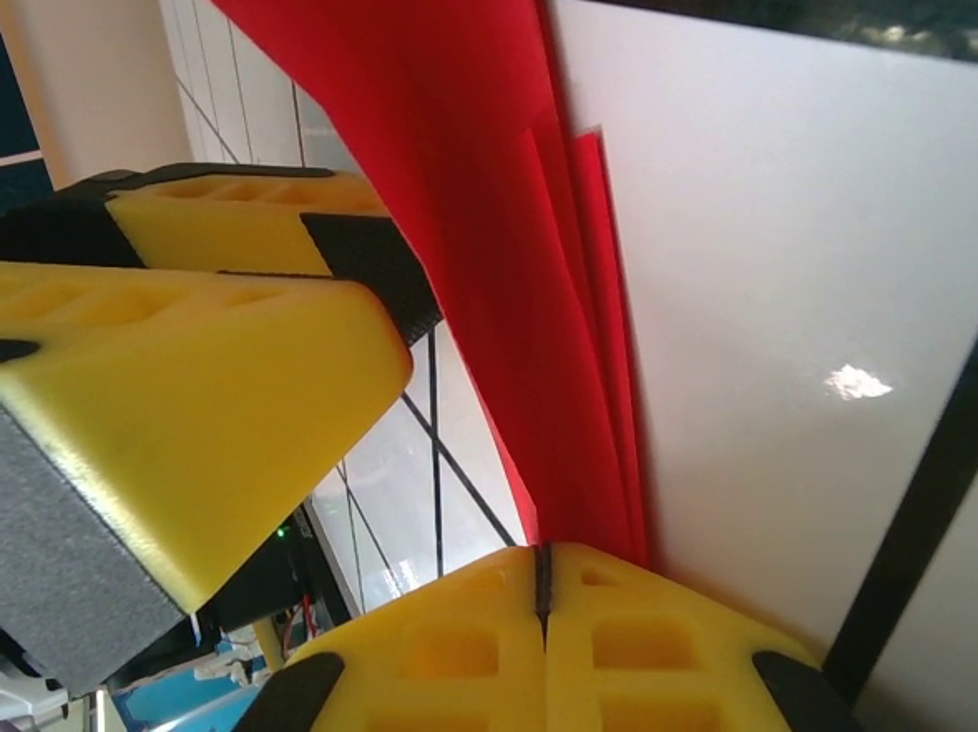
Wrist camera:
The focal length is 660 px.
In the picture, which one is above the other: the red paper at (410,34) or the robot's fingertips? the red paper at (410,34)
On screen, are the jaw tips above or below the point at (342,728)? above
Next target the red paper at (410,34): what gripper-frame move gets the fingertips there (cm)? left 1.8cm; up 7.0cm; forward 2.7cm
